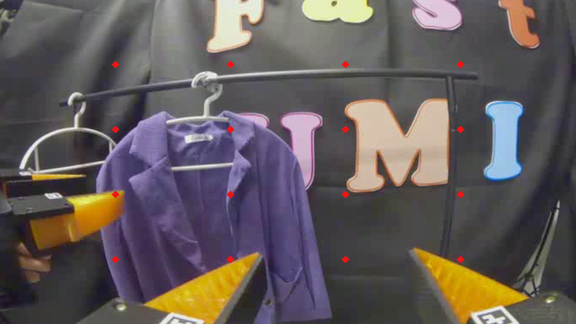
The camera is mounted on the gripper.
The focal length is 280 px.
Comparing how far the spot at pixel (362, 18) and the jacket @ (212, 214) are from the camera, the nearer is the jacket @ (212, 214).
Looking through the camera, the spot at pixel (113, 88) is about 712 mm away.
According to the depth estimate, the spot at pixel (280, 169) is 566 mm from the camera.
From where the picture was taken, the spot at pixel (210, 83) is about 466 mm away.
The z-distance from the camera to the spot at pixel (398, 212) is 778 mm.
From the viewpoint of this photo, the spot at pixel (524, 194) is 677 mm away.
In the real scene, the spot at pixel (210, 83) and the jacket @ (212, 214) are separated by 283 mm, point to point.
